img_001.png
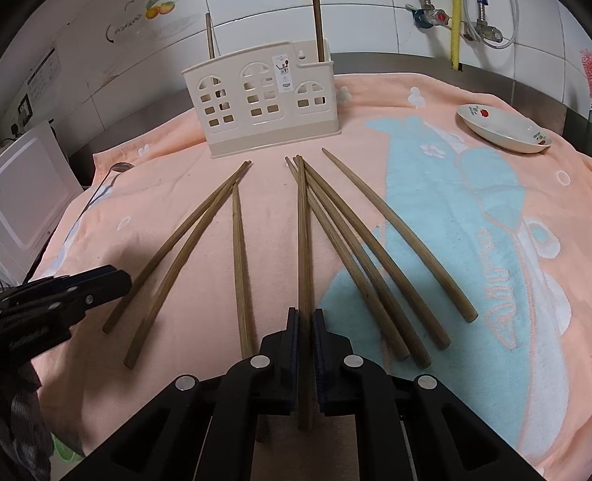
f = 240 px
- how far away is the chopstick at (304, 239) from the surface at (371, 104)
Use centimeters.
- I get 35.0 cm.
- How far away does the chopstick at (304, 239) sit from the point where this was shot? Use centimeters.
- Looks like 16.9 cm.
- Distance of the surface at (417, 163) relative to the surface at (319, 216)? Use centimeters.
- Best guess: 13.8 cm.
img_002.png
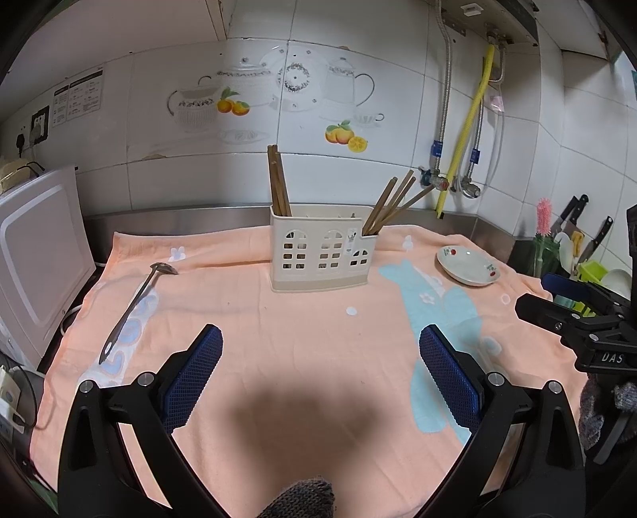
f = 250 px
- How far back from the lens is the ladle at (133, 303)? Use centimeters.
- The depth is 31.5 cm.
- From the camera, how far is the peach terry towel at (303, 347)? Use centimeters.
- 33.1 cm.
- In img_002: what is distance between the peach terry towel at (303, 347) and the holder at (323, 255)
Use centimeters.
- Just about 16.0 cm.
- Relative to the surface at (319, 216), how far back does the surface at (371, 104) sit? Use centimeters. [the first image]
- My estimate is 19.1 cm.
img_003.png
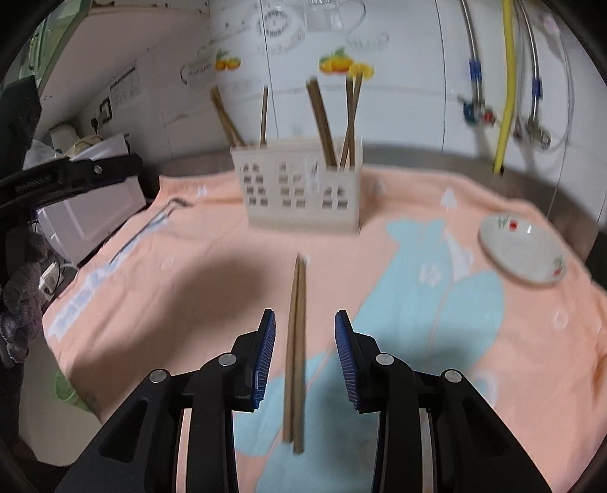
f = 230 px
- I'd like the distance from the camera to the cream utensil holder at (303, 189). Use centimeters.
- The camera is 32.4 cm from the cream utensil holder at (303, 189).
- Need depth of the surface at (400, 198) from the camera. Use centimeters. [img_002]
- I'd say 37.8 cm.
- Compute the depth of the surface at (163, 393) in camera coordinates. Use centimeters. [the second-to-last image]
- Its depth is about 5.4 cm.
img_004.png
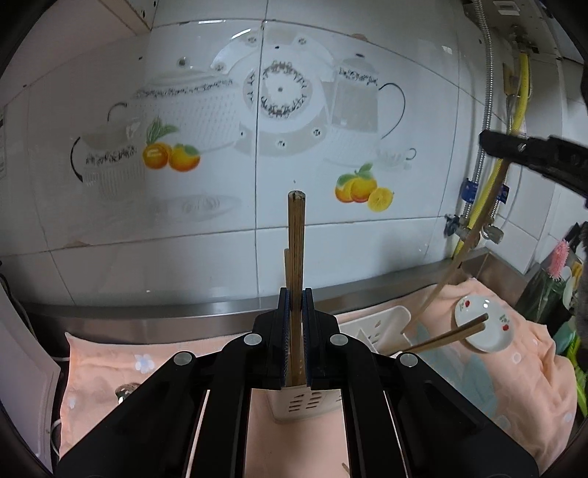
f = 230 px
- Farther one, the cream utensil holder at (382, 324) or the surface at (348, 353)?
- The cream utensil holder at (382, 324) is the more distant one.
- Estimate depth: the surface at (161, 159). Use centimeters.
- Close to 19.8 cm.
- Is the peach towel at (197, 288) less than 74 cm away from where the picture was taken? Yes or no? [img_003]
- yes
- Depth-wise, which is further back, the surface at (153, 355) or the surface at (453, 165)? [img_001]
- The surface at (453, 165) is more distant.
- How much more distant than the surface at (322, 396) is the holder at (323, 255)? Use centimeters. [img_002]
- 15.6 cm behind.
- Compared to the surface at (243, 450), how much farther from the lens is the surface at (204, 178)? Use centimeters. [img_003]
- Close to 37.8 cm.
